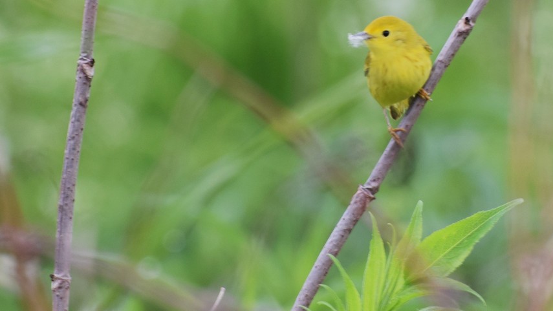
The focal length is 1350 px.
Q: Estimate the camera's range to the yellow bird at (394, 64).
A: 40.1 in
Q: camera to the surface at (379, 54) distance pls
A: 41.6 in
